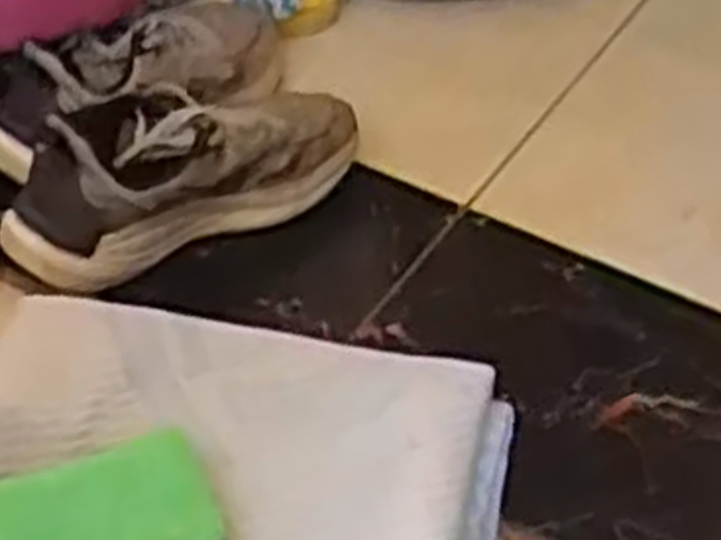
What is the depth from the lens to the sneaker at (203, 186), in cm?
91.3
